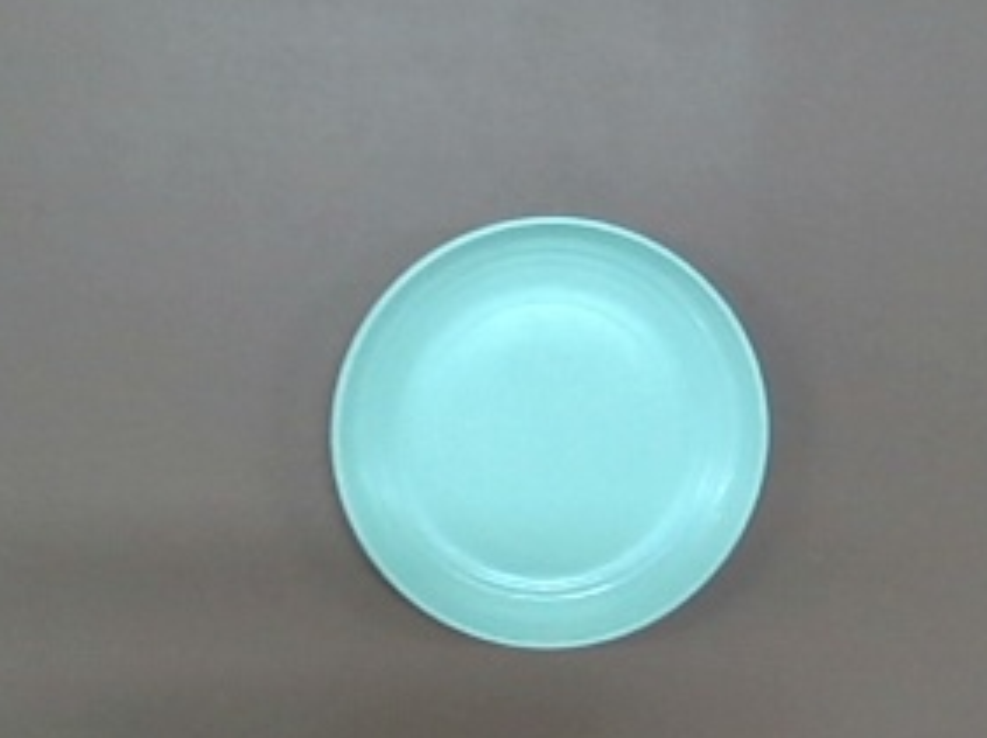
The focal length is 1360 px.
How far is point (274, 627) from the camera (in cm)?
64.2
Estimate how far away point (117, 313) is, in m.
0.617
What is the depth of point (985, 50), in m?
0.630
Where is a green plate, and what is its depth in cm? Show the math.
Location: (551, 389)
Edge pixels: (334, 431), (768, 431)
Size in the image = 768 - 334 = 434 px
True size ≈ 19.7 cm
Depth = focal length · true size / size in the image = 1360 · 19.7 / 434 = 61.7 cm
